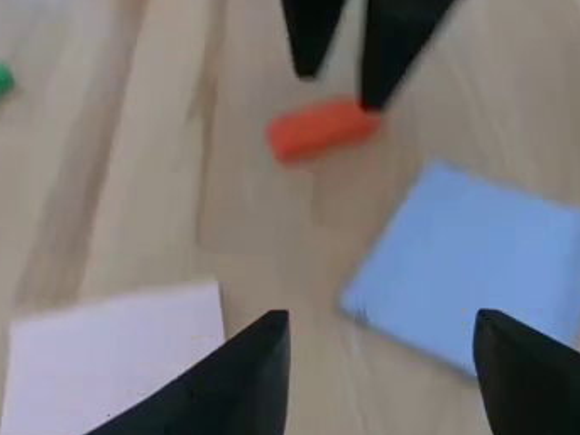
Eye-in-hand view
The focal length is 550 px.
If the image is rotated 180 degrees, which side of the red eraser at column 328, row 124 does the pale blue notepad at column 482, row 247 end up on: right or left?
Left.
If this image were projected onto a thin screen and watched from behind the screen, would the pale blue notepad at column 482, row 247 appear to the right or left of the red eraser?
Left.
